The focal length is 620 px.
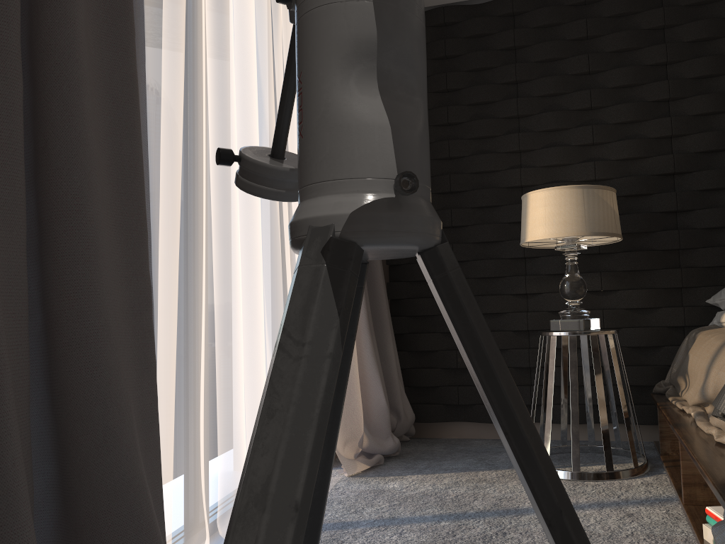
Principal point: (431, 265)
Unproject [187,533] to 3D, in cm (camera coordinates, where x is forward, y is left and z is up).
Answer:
(151, 59, -65)

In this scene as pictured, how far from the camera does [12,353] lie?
77 centimetres

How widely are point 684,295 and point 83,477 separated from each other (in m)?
2.99

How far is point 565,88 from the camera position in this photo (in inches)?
135

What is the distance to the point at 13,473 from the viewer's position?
0.70 metres

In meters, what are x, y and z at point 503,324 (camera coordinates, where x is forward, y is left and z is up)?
(3.44, -0.40, -0.32)

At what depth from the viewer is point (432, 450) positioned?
323 cm

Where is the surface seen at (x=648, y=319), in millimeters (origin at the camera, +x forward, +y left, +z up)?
(3261, -1137, -279)

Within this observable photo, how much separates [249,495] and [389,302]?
11.1 feet

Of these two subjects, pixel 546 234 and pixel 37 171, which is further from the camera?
pixel 546 234

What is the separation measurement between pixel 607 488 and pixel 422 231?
2.34m

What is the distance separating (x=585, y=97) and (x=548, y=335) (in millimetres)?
1415

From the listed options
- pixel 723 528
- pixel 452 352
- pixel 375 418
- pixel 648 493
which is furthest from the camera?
pixel 452 352

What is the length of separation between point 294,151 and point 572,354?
1.43m

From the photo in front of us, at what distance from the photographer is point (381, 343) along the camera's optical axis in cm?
329

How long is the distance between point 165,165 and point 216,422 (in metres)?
0.69

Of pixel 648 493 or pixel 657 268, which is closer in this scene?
pixel 648 493

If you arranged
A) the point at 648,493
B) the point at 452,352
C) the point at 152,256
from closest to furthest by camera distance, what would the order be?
1. the point at 152,256
2. the point at 648,493
3. the point at 452,352

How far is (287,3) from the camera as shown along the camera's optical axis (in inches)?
17.6

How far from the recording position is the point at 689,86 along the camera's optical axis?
3274 mm

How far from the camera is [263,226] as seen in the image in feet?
6.72

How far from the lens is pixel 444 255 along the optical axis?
405mm
